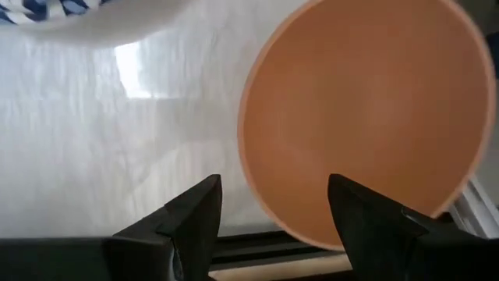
alignment offset from the tool axis to the orange bowl at pixel 366,117 (cm): right: 8.0, up: 0.6
axial distance tip to the orange bowl at pixel 366,117 (cm): 9.8
